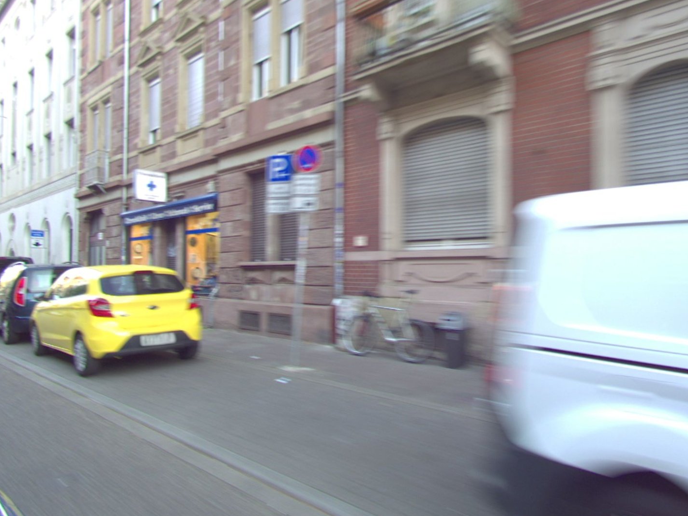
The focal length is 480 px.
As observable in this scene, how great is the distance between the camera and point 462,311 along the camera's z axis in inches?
271

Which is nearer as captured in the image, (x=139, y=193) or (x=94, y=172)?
(x=139, y=193)

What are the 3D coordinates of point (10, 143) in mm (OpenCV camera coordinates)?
(-17825, -5989, 27435)

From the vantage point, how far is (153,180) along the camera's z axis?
13.7m

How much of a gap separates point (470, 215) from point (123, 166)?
42.0ft

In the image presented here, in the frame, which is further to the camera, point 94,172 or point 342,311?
point 94,172

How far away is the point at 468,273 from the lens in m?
6.95

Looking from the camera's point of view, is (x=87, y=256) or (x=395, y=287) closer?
(x=395, y=287)

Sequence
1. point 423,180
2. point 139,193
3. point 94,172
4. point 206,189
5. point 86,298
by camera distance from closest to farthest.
point 86,298 < point 423,180 < point 206,189 < point 139,193 < point 94,172

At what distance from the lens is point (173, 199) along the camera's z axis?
538 inches

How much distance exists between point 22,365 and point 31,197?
1928 cm

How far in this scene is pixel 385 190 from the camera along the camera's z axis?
8.13 metres

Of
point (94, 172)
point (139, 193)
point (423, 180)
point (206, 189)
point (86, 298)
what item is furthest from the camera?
point (94, 172)

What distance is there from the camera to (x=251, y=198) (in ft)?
36.6

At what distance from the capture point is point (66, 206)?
20.3m

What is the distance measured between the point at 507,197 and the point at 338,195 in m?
3.36

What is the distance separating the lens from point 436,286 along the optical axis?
732 centimetres

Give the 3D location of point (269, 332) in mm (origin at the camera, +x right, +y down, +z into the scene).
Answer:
(-1502, 1486, 10010)

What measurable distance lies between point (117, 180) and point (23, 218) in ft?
40.5

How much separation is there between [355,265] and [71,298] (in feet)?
14.9

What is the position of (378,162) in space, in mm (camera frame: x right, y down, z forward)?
(603, -1599, 8288)

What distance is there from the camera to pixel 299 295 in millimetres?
9452

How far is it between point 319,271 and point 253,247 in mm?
2576
